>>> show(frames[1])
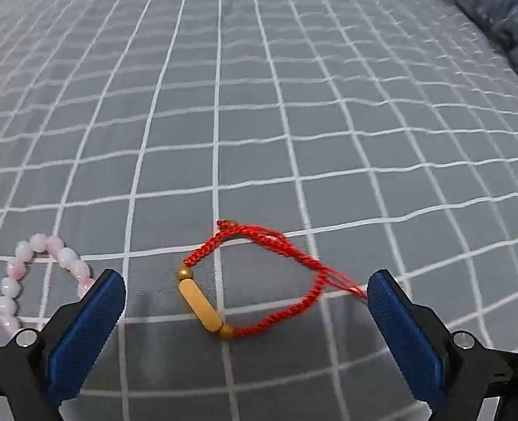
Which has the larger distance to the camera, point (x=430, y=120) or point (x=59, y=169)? point (x=430, y=120)
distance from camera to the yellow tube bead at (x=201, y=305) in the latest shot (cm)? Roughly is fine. approximately 14 cm
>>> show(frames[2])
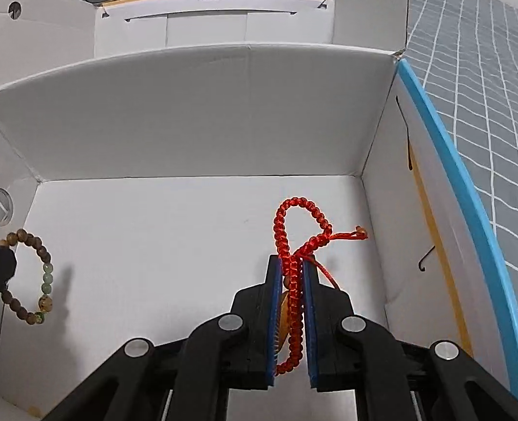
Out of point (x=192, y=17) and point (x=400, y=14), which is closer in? point (x=400, y=14)
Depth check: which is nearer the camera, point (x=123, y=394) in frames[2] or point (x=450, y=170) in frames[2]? point (x=123, y=394) in frames[2]
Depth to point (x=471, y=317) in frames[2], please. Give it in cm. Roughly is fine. approximately 9 cm
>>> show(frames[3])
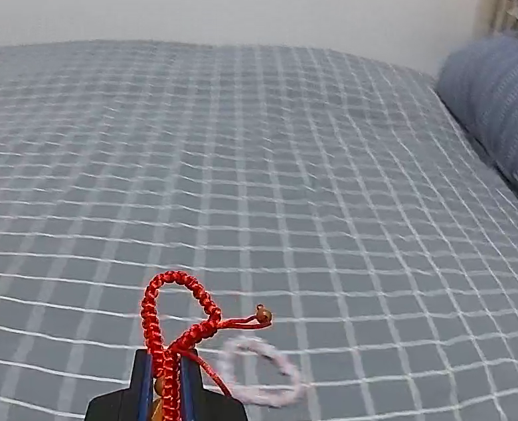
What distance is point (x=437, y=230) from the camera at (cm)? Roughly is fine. approximately 57 cm
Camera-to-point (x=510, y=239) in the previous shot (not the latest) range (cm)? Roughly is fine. approximately 20 cm
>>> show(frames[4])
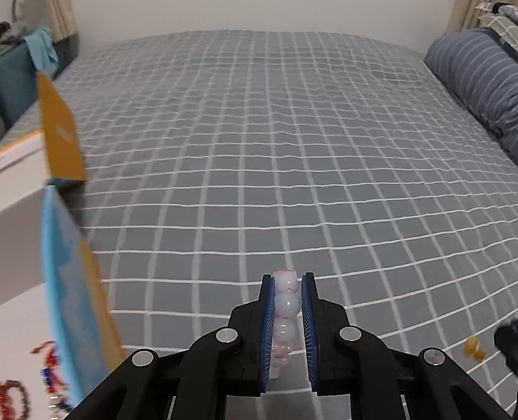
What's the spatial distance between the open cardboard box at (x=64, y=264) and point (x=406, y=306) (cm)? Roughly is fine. approximately 32 cm
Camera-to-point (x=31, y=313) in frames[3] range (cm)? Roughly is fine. approximately 33 cm
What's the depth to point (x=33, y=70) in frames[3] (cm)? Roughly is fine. approximately 87 cm
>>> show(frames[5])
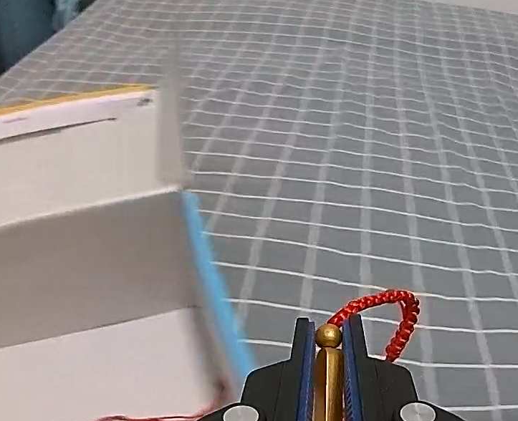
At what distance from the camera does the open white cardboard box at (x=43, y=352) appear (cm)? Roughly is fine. approximately 31 cm
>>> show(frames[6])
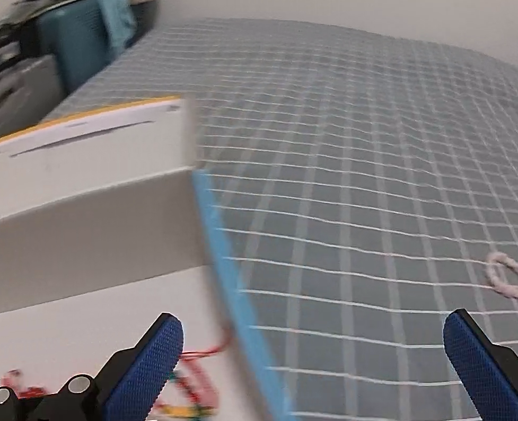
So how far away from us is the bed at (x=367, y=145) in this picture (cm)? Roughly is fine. approximately 51 cm
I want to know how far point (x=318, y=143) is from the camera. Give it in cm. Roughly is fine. approximately 52 cm
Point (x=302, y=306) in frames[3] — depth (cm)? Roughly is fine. approximately 40 cm
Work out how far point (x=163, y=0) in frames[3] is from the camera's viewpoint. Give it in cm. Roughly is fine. approximately 99 cm
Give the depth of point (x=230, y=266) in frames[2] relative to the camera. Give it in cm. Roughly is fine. approximately 21 cm
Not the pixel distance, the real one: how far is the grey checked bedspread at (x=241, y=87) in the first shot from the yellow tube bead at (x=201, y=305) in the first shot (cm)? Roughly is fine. approximately 17 cm
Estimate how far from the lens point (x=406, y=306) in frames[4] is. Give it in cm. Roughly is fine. approximately 24 cm
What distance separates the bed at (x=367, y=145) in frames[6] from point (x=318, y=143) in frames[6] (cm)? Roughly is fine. approximately 8 cm
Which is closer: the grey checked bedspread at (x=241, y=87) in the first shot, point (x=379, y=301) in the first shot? point (x=379, y=301) in the first shot
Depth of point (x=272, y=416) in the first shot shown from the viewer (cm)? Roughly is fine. approximately 12 cm
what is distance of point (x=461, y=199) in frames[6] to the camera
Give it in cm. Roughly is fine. approximately 41 cm
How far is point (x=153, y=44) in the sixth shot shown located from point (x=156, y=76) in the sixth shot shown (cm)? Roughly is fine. approximately 25 cm
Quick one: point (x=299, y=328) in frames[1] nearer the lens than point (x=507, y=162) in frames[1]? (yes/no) yes
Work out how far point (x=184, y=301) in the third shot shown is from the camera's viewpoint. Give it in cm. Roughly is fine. approximately 38 cm
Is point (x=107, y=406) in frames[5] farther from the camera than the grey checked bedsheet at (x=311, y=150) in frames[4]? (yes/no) no
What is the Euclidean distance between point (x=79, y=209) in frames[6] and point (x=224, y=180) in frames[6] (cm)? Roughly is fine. approximately 23 cm
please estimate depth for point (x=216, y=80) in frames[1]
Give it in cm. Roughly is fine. approximately 24 cm
